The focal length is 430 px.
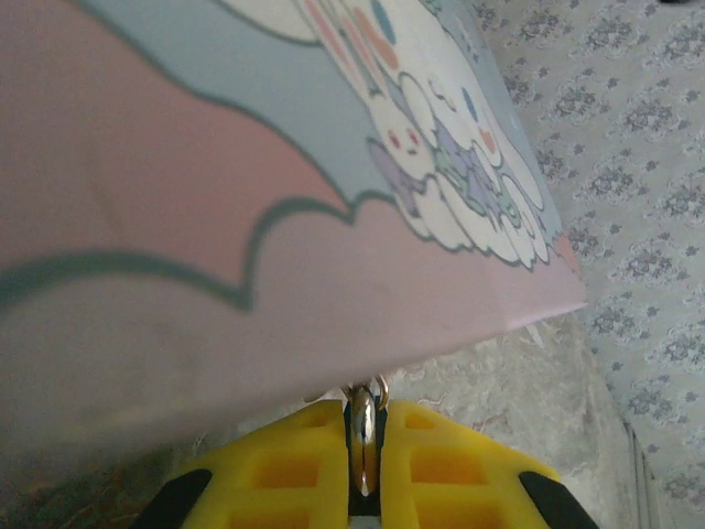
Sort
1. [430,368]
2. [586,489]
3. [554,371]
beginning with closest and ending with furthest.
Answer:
[430,368] < [586,489] < [554,371]

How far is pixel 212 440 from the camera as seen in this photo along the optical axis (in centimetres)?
9.7

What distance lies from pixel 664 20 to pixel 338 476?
666mm

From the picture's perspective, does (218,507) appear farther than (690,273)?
No

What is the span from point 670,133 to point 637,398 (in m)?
0.34

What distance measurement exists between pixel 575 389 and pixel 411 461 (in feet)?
1.27

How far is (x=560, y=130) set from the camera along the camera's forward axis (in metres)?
0.58

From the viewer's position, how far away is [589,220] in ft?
1.90

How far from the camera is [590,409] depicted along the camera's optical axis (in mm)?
423

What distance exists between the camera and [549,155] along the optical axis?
594 millimetres

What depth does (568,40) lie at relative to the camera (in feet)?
1.85

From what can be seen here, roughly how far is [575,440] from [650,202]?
0.36m

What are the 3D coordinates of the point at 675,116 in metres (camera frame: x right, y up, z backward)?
(0.385, 0.180, -0.518)

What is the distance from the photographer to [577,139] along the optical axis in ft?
1.88

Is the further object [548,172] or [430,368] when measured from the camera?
[548,172]

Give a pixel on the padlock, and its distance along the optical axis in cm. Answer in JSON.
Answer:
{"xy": [362, 428], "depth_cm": 7.3}

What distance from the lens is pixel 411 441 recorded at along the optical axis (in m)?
0.07

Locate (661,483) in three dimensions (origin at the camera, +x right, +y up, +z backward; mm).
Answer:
(407, -292, -572)
